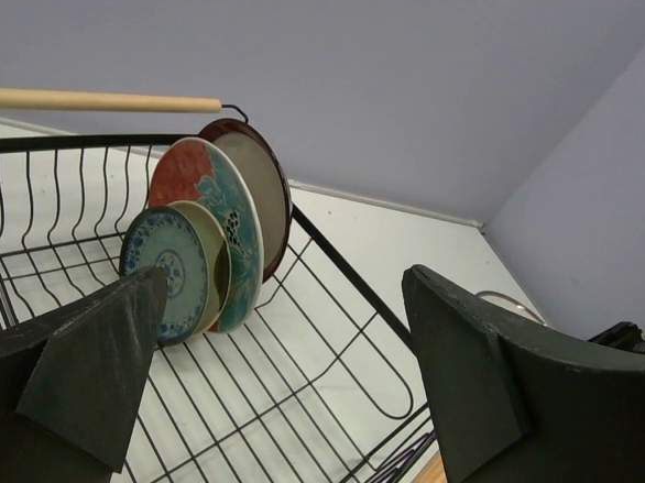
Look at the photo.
Exercise: find the lateral displacement from the fingertips to the small teal-blue plate near [162, 238].
(A) right 15 centimetres
(B) left 15 centimetres
(B)
my fingertips and the dish rack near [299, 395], less than 19 centimetres apart?
(A) No
(B) Yes
(A)
